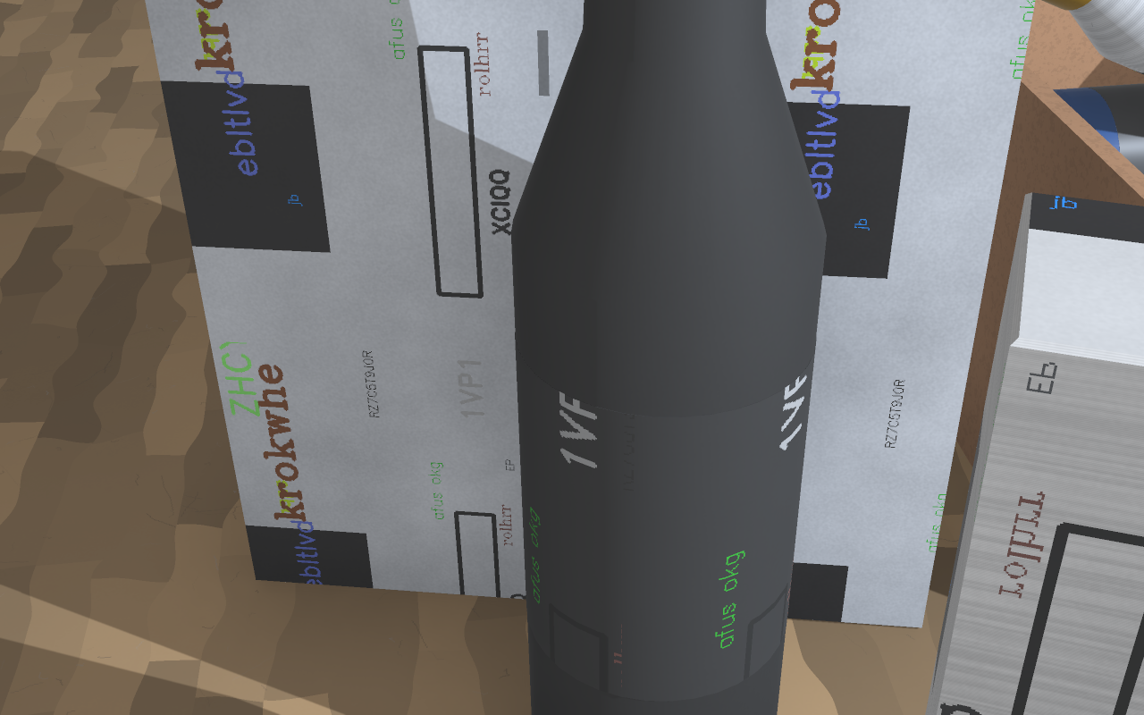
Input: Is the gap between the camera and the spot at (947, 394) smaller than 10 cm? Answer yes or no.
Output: No
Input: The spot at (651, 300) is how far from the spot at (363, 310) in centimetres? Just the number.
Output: 11.0
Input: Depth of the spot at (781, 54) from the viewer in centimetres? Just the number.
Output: 27.9
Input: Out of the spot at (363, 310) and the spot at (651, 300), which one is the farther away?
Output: spot at (363, 310)
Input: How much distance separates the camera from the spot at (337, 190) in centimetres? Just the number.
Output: 30.9
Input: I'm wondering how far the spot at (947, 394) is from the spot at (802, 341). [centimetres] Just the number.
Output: 8.0
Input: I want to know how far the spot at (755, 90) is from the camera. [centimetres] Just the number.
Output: 23.3
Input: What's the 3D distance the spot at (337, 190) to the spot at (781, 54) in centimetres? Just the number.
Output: 10.3
